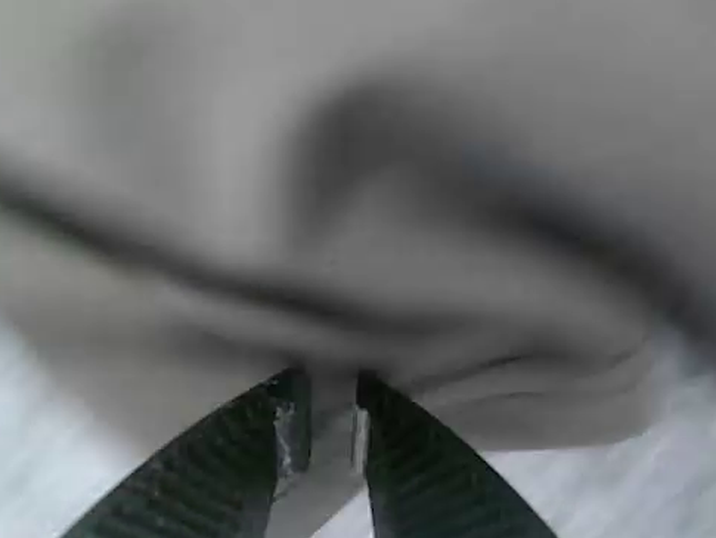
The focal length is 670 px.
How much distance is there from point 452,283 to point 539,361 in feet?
0.087

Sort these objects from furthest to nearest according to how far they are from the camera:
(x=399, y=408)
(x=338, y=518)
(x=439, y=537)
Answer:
(x=338, y=518) > (x=399, y=408) > (x=439, y=537)

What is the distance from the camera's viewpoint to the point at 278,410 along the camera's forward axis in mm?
121

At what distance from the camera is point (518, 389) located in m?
0.150

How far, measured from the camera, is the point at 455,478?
0.102 metres

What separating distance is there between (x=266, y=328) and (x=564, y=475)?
0.078 meters

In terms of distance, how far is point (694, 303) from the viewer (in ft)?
0.471

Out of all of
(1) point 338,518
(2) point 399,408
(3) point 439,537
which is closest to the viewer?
(3) point 439,537

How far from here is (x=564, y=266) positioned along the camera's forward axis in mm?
144

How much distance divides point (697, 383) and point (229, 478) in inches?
4.16

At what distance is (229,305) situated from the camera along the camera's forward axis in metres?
0.144

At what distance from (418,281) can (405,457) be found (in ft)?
0.150

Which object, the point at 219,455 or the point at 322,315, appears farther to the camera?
the point at 322,315

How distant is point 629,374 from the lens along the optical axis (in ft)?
0.484

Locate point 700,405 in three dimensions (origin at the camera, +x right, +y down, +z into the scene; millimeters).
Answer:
(78, 31, 154)

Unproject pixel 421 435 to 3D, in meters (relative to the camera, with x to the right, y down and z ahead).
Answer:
(0.011, 0.028, 0.115)

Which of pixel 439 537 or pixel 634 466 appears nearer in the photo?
pixel 439 537

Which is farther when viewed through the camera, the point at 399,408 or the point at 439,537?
the point at 399,408

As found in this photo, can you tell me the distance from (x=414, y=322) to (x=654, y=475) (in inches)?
2.86

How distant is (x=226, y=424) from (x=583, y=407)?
8.1 centimetres

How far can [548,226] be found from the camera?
141mm

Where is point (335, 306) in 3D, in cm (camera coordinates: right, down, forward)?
(-0.5, 0.8, 14.5)

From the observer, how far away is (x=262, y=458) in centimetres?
11.0
